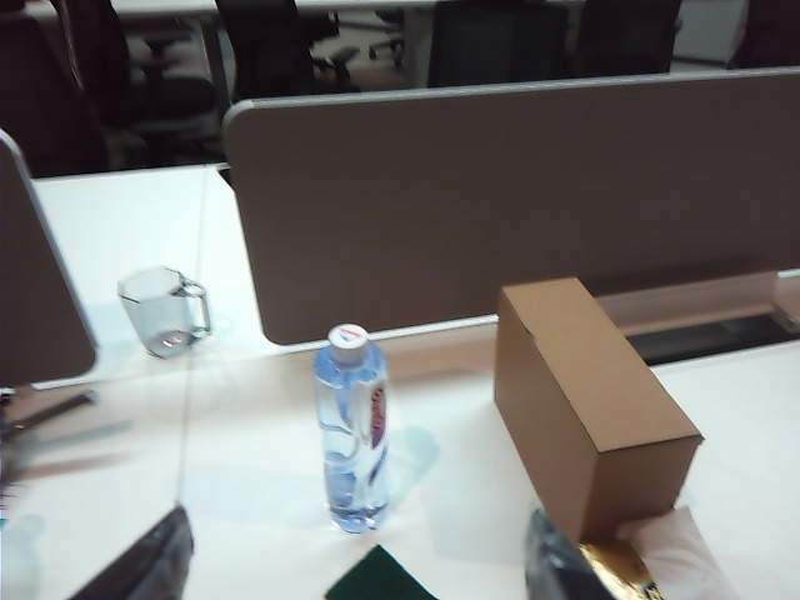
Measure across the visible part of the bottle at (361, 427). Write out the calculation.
Physical size ≈ 5.7 cm
Opposite edges: (321, 428), (385, 427)
Size in pixels = sqrt((385 - 321)^2 + (428 - 427)^2) = 64 px
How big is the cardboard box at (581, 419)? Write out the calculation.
Physical size ≈ 24.8 cm
Opposite edges: (499, 315), (657, 514)
Size in pixels = sqrt((657 - 499)^2 + (514 - 315)^2) = 254 px
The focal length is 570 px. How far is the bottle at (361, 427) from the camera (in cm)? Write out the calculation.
Distance = focal length * physical size / size in pixels = 570 * 5.7 / 64 = 50.8 cm
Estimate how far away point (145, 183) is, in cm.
128.2
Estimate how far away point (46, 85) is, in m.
1.996
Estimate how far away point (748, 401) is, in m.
0.731
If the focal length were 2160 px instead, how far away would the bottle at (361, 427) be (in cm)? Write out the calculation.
Distance = focal length * physical size / size in pixels = 2160 * 5.7 / 64 = 192.4 cm
